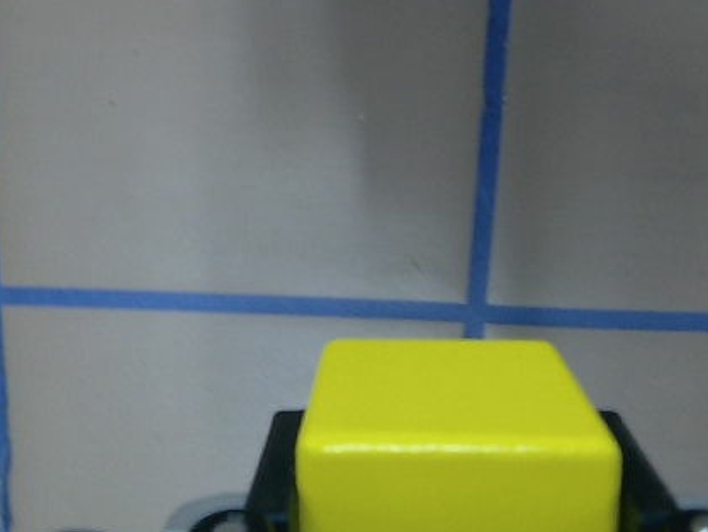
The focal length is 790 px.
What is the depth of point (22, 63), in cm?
36.3
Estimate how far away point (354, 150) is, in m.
0.373
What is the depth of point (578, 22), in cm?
35.8
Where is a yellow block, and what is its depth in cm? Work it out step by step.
Position in the image: (459, 461)
Edges: (297, 473), (618, 473)
Apparent size = 618 - 297 = 321 px
Physical size ≈ 5.2 cm
Distance = focal length · physical size / apparent size = 790 · 5.2 / 321 = 12.8 cm
